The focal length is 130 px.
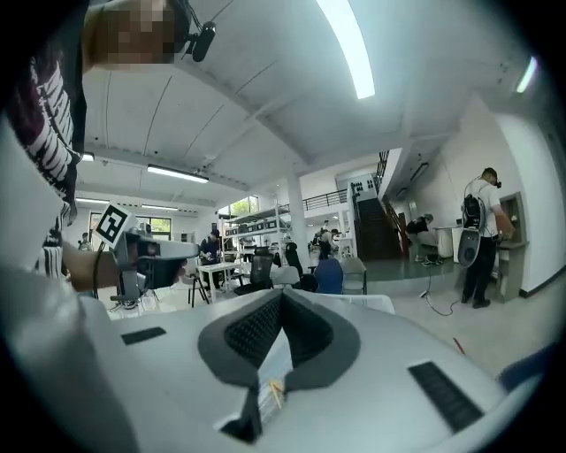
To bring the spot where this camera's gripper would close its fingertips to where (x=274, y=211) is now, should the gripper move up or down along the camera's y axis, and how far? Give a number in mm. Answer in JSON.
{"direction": "up", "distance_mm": 317}

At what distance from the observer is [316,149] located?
2384mm

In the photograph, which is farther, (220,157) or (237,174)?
(237,174)

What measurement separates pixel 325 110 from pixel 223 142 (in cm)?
162.7

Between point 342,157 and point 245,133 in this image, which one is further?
point 342,157

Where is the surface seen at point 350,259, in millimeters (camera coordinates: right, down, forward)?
(1111, 585, 2020)

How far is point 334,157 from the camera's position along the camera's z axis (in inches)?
93.30

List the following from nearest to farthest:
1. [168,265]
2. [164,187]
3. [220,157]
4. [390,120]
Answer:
[168,265] < [390,120] < [220,157] < [164,187]

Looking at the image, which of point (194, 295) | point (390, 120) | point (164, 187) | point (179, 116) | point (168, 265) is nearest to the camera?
point (168, 265)

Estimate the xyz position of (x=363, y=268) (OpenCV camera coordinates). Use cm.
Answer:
(120.7, 67.1, 178.7)

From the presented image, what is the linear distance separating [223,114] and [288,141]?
109.4 centimetres

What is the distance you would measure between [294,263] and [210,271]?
5.282 ft

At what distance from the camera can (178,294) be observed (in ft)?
8.553

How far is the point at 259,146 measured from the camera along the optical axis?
2.154 metres

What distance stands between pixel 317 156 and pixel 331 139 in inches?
19.93

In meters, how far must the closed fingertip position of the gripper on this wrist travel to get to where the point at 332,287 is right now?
1.963

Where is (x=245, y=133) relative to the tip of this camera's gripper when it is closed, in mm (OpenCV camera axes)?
(-576, -1463, 1688)

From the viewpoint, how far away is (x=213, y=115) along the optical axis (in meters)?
1.345

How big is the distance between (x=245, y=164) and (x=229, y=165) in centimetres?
34.8

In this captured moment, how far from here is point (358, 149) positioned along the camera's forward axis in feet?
6.927

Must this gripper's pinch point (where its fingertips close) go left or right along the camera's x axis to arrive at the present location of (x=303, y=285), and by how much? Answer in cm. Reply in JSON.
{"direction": "right", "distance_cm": 35.6}

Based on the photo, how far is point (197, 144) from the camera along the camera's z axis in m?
1.800

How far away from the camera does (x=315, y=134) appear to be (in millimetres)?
1963

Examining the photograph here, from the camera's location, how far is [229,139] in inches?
72.28

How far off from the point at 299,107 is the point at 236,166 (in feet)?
5.886

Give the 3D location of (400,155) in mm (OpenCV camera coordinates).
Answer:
(2404, -1415, 2034)

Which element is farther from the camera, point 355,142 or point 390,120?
point 355,142
